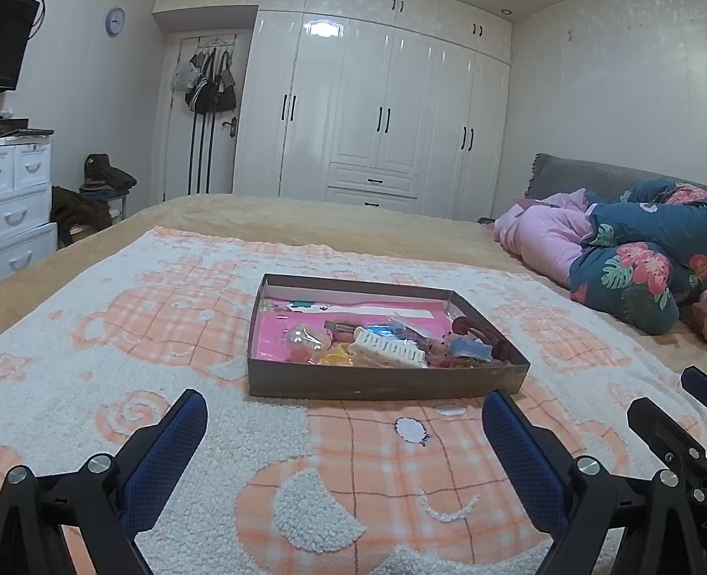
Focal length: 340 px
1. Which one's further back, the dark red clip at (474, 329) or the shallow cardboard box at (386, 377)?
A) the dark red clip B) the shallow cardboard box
A
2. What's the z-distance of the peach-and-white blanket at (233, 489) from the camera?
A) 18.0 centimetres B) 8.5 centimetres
A
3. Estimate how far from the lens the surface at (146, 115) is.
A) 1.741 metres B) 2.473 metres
B
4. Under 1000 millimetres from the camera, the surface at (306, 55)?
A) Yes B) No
B
